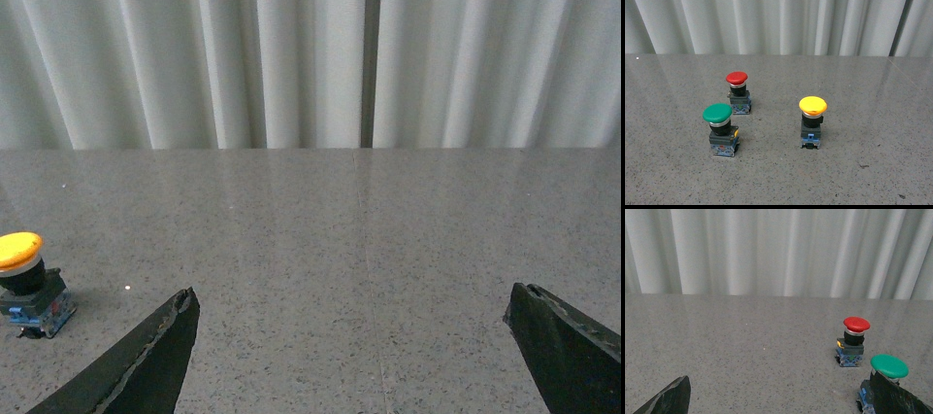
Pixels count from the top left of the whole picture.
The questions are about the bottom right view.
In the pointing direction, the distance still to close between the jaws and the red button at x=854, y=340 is 0.209 m.
